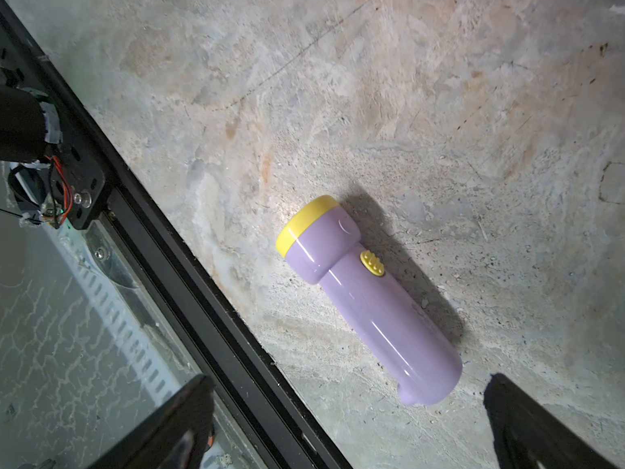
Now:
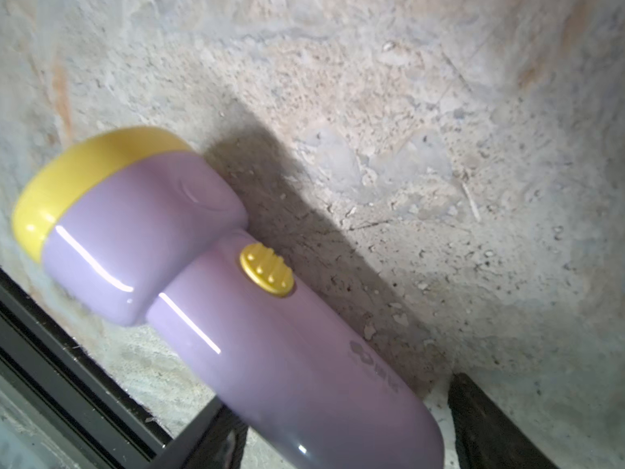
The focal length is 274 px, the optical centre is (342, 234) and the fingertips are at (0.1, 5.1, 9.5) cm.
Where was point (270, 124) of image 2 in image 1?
[379, 188]
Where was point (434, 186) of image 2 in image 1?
[463, 222]
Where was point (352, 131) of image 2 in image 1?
[421, 194]
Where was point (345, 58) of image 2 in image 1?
[421, 161]
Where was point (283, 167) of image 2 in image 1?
[383, 209]
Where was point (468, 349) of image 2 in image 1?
[482, 314]
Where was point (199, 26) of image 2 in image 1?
[348, 142]
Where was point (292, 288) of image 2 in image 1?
[384, 273]
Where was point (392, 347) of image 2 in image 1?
[438, 313]
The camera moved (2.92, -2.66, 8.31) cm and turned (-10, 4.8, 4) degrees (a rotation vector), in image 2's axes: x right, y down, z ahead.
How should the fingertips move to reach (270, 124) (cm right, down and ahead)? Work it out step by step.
Same point in image 1: (379, 188)
Lens distortion: small
Without the rotation = (379, 188) rotated by (10, -4.8, -4) degrees = (352, 136)
Disparity in x = 352 - 270 = 82 px
Pixels from centre = 352 - 342 = 10 px
Depth = (focal length * move right - pixels from centre * move ahead) / disparity = (274 * 2.92 - 10 * 8.31) / 82 = (800.08 - 83.1) / 82 = 716.98 / 82 = 8.7 cm
Right of the camera ~ -2.3 cm
Down from the camera ~ -3.3 cm
From the fingertips = (right, down, depth) - fingertips = (-2.3, -3.3, 8.7) - (0.1, 5.1, 9.5) = (-2.4, -8.4, -0.8) cm
Between the fingers? no
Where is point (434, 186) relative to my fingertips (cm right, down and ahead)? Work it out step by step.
Same point in image 1: (463, 222)
Lens distortion: small, but non-square pixels can throw off triangulation
Depth ~ 8.1 cm
Right of the camera = (x - centre x) * depth / focal length = (434 - 342) * 8.1 / 274 = 2.7 cm
Down from the camera = (y - centre y) * depth / focal length = (186 - 234) * 8.1 / 274 = -1.4 cm
From the fingertips = (right, down, depth) - fingertips = (2.7, -1.4, 8.1) - (0.1, 5.1, 9.5) = (2.6, -6.5, -1.4) cm
Between the fingers? no
